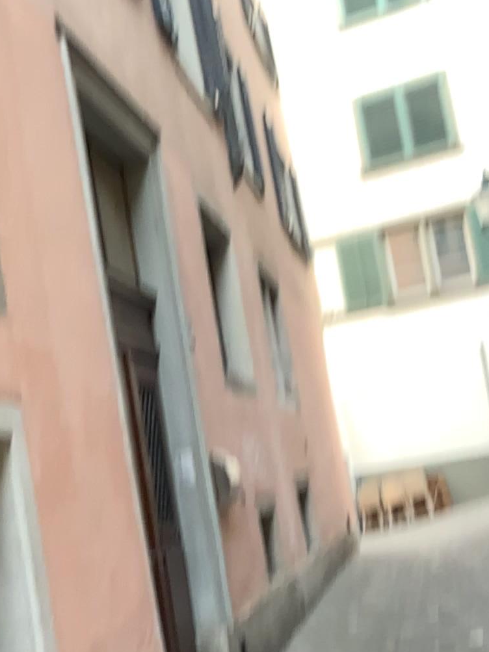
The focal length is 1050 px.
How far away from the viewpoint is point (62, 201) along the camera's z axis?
4484 millimetres

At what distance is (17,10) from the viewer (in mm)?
4484

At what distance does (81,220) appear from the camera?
15.4 feet

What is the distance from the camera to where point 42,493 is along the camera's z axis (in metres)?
3.61
